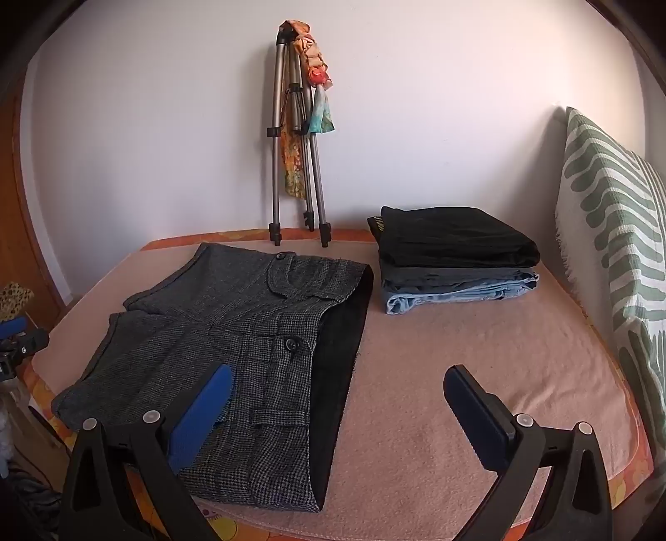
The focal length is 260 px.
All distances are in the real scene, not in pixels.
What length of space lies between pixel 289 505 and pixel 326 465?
0.172 ft

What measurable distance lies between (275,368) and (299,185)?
42.0cm

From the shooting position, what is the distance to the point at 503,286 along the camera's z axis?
0.331 m

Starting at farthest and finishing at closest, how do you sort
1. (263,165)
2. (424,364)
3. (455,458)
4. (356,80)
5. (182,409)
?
(263,165)
(356,80)
(424,364)
(455,458)
(182,409)

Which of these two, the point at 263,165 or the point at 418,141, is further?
the point at 263,165

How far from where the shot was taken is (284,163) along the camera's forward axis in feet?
1.630

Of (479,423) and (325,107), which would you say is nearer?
(479,423)

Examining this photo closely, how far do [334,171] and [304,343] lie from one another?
1.406 feet

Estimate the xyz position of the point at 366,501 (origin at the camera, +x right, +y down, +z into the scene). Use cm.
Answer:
(2.7, 17.9, 16.1)

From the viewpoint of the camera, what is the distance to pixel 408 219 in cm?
44.4

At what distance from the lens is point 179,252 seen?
1.904 feet

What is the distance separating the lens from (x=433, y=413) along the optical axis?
227 millimetres

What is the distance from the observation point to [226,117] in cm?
48.2

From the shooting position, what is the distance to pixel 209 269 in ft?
1.388

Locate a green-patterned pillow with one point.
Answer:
(615, 249)

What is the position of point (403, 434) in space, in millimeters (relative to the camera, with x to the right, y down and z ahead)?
(65, 139, 213)

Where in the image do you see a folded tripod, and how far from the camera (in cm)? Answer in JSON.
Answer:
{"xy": [277, 97], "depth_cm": 38.2}

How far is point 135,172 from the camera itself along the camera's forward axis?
0.571 meters

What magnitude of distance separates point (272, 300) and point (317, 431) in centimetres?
20.6
